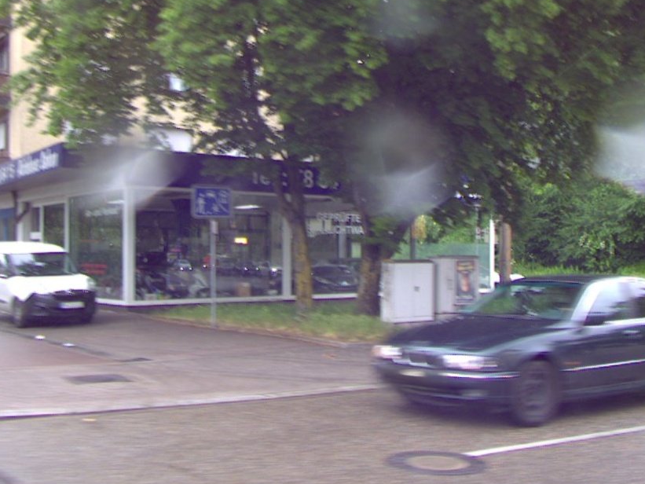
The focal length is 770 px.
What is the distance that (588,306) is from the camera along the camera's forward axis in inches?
345

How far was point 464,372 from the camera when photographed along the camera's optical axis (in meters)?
7.91

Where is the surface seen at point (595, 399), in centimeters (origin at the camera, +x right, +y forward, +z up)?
(308, 903, -172)

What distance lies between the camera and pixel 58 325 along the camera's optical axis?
15.6 metres

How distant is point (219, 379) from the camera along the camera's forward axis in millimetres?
9550

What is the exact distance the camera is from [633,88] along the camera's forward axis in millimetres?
12172

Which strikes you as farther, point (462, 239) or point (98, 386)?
point (462, 239)

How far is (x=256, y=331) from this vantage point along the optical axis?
47.1 feet

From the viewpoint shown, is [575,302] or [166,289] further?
[166,289]

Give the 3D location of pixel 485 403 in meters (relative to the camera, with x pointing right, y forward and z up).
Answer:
(1.75, 8.49, -1.68)

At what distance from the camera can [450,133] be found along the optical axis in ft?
47.0

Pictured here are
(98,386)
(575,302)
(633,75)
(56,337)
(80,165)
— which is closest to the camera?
(98,386)

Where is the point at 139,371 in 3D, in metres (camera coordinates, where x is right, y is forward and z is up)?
(-2.36, 9.75, -1.59)

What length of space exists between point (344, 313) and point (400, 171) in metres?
2.81

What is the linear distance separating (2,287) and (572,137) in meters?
14.7

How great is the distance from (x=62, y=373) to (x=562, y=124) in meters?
14.5

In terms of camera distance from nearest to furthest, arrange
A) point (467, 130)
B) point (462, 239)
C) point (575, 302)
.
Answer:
point (575, 302)
point (467, 130)
point (462, 239)

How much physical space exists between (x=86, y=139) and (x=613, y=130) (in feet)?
41.5

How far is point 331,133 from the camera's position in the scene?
15485 mm

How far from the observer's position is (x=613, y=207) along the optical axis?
48.2 meters

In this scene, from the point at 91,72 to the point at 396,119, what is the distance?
573 cm

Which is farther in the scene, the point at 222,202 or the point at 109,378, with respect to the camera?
the point at 222,202

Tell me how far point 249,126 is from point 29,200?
12.3 m
